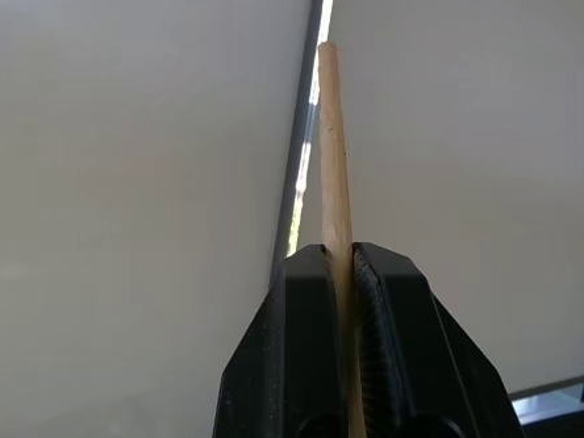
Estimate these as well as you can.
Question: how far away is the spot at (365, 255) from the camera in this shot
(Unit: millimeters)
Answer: Around 86 mm.

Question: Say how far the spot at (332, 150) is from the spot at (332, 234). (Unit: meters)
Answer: Roughly 0.02 m.

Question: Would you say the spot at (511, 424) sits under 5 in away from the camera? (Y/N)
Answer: Y

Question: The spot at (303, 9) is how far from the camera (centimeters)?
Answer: The camera is 67 cm from the spot at (303, 9).

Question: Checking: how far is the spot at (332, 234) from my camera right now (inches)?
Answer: 4 in.

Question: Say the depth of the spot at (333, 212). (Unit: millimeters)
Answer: The depth is 101 mm.

